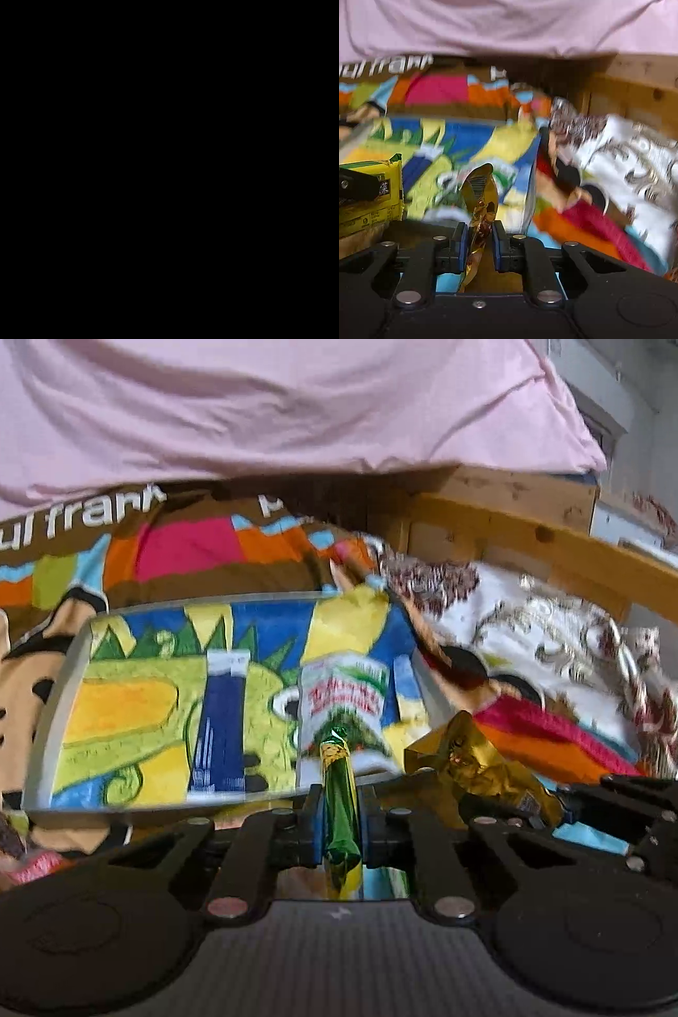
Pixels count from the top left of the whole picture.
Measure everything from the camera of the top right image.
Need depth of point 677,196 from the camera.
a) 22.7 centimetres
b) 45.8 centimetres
a
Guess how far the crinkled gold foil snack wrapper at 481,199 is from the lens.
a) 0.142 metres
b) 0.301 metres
a
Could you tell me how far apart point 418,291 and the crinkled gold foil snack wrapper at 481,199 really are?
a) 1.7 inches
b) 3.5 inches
b
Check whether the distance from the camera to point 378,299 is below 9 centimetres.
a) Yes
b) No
a
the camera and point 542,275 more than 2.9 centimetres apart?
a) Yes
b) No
a
